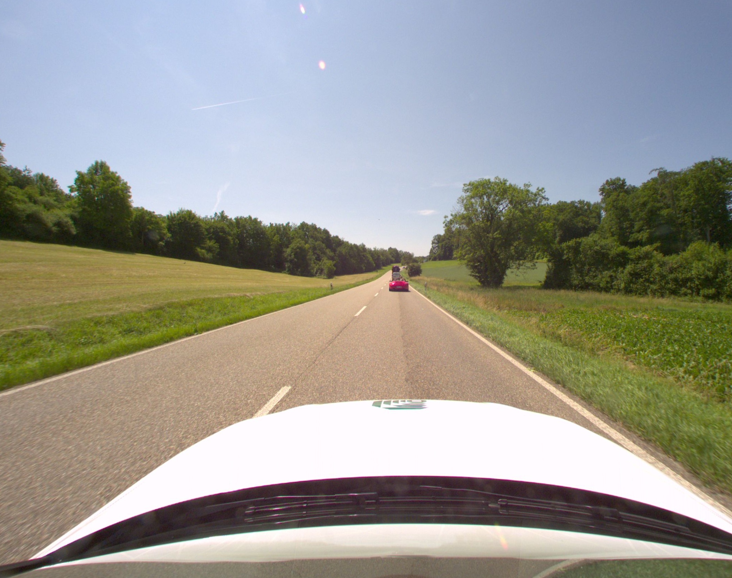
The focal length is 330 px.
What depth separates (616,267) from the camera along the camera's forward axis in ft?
148

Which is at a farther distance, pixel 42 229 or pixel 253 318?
pixel 42 229

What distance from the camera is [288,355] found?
21.9 ft

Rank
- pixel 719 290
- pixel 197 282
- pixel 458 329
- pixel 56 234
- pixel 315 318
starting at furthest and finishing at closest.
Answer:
pixel 56 234 → pixel 719 290 → pixel 197 282 → pixel 315 318 → pixel 458 329

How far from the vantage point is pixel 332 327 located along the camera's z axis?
988 cm

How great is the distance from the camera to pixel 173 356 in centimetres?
667

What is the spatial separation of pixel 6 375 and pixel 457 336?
8025mm

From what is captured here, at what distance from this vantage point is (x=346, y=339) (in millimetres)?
8015

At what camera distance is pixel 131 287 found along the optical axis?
52.2ft

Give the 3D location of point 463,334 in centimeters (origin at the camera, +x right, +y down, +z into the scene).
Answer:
(257, 116, 850)

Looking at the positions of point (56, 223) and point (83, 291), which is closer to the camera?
point (83, 291)

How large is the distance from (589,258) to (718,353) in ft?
154

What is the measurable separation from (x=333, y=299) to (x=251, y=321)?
10.4 m

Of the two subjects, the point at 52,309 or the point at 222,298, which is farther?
the point at 222,298

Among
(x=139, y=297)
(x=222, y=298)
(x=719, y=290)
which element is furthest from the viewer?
(x=719, y=290)

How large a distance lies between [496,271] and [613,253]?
58.4 ft

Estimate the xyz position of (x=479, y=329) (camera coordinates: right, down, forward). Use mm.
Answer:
(3170, 1106, 8996)

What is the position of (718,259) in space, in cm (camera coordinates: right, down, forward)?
(4040, -331, 3457)

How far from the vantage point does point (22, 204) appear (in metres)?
48.8

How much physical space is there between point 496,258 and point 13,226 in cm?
7160

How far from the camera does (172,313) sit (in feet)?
39.9

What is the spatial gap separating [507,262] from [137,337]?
56.5m

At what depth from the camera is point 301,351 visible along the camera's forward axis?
6.95 m
